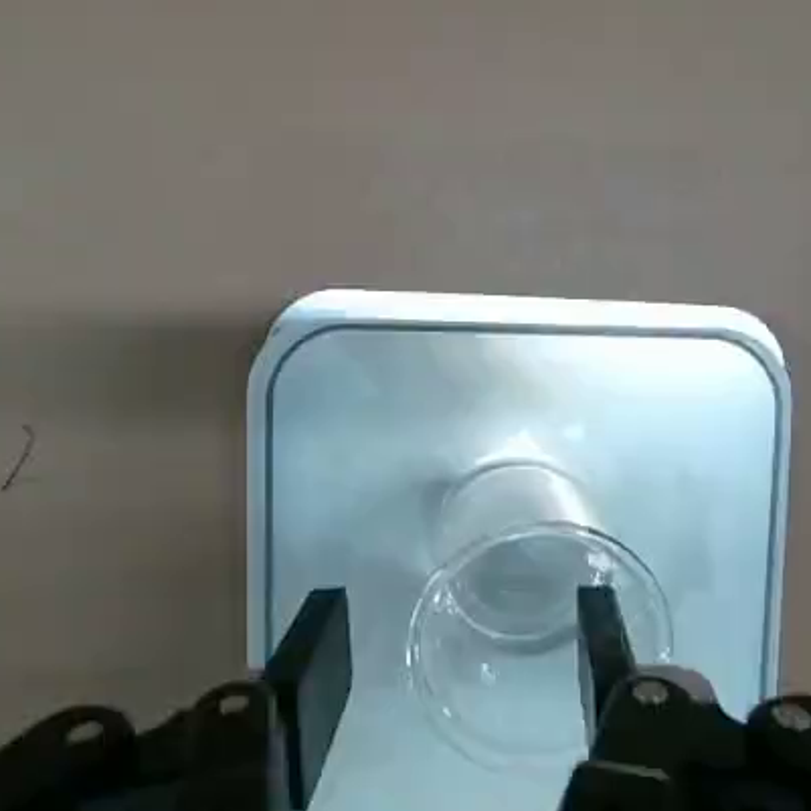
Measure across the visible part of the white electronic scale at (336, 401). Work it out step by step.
Physical size ≈ 14.2 cm
Edges: (247, 557), (783, 557)
Apparent size = 783 − 247 = 536 px
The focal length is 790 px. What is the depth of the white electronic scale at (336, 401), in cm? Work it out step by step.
Depth = focal length × physical size / apparent size = 790 × 14.2 / 536 = 20.9 cm
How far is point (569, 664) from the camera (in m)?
0.207
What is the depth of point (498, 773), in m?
0.211
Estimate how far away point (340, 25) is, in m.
0.227
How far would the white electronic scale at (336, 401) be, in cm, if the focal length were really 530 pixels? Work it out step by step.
Depth = focal length × physical size / apparent size = 530 × 14.2 / 536 = 14.0 cm
